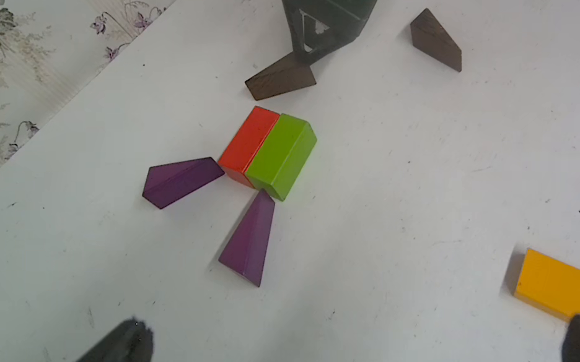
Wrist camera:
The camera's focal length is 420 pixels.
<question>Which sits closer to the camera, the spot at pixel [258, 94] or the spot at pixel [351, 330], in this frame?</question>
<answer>The spot at pixel [351, 330] is the nearer one.</answer>
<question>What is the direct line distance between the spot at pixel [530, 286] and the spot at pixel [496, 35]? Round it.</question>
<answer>I get 22 cm.</answer>
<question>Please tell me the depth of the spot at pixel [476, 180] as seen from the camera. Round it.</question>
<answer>Around 31 cm.</answer>
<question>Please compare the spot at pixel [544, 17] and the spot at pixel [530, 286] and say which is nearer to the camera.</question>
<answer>The spot at pixel [530, 286], by the look of it.</answer>
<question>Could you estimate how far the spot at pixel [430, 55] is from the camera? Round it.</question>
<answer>About 38 cm from the camera.</answer>
